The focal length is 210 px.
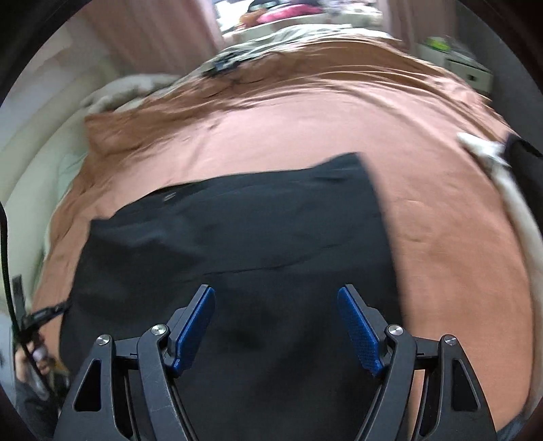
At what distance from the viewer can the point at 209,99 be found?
55.2 cm

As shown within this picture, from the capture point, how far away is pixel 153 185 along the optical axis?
396mm

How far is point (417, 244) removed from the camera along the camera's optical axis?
0.17m

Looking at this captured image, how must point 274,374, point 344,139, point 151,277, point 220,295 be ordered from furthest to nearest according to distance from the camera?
point 344,139 → point 151,277 → point 220,295 → point 274,374

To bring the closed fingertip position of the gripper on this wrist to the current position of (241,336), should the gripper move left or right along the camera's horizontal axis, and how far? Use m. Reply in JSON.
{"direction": "left", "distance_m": 0.030}

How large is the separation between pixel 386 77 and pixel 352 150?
13.00 inches

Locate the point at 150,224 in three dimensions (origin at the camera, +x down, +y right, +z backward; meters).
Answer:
(-0.014, -0.202, -0.296)

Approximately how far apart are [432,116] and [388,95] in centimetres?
10.8

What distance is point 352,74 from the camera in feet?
1.31

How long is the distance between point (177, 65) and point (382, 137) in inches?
61.47

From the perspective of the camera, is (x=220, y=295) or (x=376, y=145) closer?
(x=220, y=295)

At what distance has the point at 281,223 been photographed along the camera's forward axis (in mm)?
212

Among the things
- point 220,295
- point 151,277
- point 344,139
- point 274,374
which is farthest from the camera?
point 344,139

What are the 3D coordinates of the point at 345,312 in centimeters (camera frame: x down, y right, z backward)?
(4.2, 3.7, -10.1)

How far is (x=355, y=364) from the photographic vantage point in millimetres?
123

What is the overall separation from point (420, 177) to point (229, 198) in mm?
248

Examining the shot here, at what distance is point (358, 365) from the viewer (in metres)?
0.12

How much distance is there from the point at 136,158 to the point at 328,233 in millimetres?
672

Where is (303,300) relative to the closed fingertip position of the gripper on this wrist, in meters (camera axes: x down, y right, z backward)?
(0.018, 0.022, -0.033)

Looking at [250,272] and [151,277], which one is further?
[151,277]

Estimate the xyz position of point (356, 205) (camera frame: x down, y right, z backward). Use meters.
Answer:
(-0.028, 0.081, -0.198)

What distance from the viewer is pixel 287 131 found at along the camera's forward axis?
0.34m

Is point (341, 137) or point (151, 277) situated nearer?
point (151, 277)

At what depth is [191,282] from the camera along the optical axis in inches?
8.05

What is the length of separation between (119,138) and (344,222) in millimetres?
928

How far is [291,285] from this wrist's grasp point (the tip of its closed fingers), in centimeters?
4.5

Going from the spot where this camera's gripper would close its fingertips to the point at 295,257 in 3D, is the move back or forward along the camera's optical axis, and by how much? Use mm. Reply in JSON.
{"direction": "forward", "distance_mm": 56}
